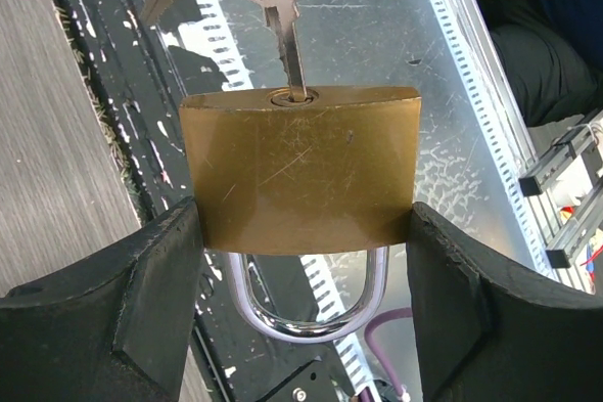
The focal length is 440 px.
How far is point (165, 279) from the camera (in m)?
0.103
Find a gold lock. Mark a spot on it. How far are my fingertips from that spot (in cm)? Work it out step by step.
Where the fingertips would meet: at (299, 212), depth ~ 14.9 cm
Gold lock: at (303, 167), depth ~ 12.2 cm
Ahead = object depth - fingertip depth = 12.2 - 14.9 = -2.7 cm
Right of the fingertips ~ 0.1 cm
Down from the fingertips ~ -1.6 cm
Distance = sqrt(ahead**2 + right**2 + down**2) = sqrt((-2.7)**2 + 0.1**2 + (-1.6)**2) = 3.1 cm
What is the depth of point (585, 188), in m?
0.770
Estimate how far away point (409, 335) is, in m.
0.457
